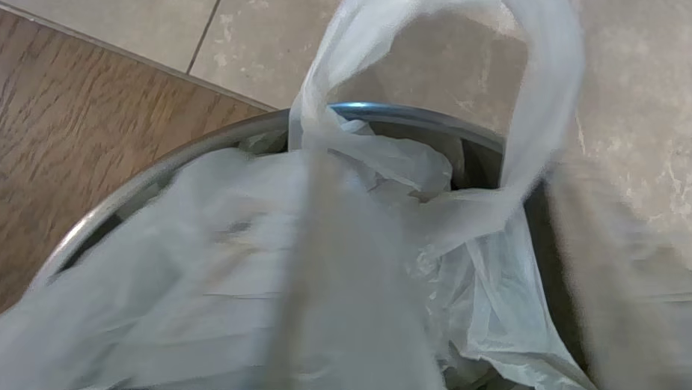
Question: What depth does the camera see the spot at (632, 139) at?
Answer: 42.2cm

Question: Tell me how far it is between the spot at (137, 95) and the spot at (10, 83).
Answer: 10.4cm

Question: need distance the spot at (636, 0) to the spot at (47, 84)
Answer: 53.7cm

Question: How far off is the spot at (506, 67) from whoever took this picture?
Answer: 42.8cm

